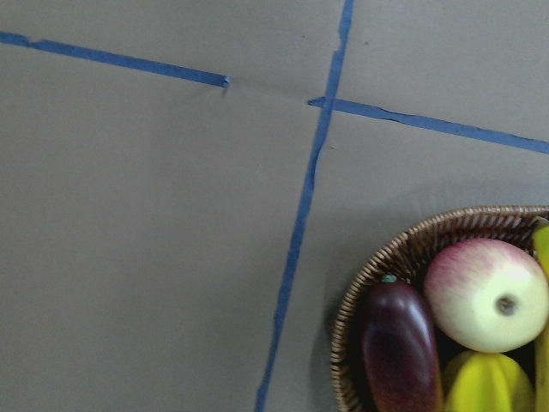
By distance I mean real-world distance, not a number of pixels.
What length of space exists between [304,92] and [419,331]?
8.32 inches

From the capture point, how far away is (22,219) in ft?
1.14

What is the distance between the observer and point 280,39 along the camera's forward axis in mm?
344

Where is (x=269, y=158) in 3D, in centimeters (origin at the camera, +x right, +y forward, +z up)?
(-0.5, 34.4, 4.0)

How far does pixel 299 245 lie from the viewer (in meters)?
0.34

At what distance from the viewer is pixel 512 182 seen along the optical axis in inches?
13.46

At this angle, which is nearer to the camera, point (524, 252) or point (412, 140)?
point (524, 252)

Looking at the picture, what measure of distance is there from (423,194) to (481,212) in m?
0.06

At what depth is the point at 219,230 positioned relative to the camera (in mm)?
345

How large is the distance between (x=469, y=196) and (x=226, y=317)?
0.23 metres

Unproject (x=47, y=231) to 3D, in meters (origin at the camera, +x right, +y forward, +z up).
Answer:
(-0.200, 0.347, -0.023)

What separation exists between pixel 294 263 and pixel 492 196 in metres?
0.18

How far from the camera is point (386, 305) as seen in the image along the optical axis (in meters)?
0.28

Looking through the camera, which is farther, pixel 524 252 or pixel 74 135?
pixel 74 135

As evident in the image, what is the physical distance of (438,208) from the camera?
0.34m

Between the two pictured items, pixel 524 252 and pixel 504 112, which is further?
pixel 504 112

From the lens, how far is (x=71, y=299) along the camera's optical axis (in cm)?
34.7

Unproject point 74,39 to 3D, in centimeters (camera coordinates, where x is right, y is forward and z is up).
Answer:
(-17.7, 34.7, 14.5)

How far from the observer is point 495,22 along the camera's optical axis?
1.123 ft

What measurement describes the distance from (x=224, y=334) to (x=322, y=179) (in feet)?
0.52

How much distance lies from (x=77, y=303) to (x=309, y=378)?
21.2 centimetres
